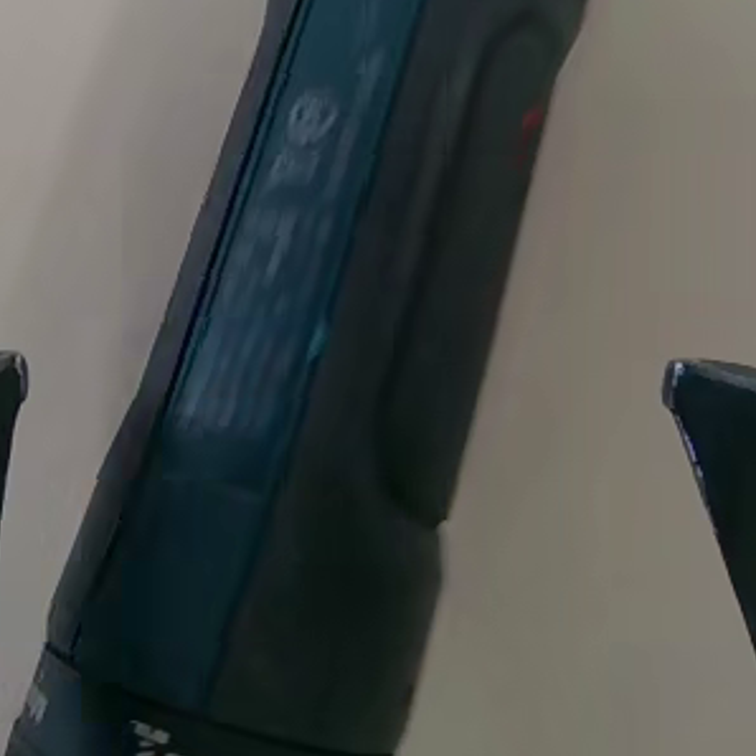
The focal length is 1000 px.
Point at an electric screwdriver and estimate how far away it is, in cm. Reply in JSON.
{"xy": [252, 574], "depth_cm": 8.4}
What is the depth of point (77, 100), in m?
0.133
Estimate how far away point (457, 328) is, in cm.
9.6
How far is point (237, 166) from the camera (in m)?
0.099
